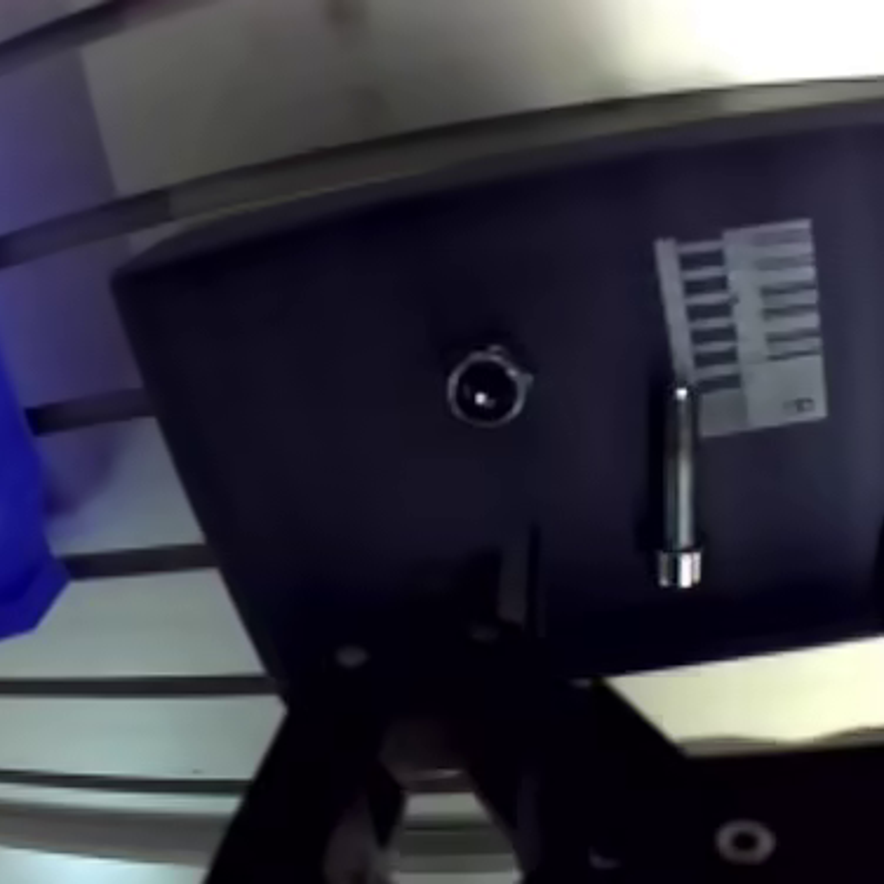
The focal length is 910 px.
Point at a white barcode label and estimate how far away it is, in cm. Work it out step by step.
Location: (739, 280)
Endpoints: (671, 340), (819, 317)
Span in pixels = √((819 - 671)² + (340 - 317)²) = 150 px
Real span ≈ 3.5 cm
Depth = focal length · real span / span in pixels = 910 · 3.5 / 150 = 21.2 cm
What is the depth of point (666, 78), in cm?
18.4
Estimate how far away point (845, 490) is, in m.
0.222
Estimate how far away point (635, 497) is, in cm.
22.5
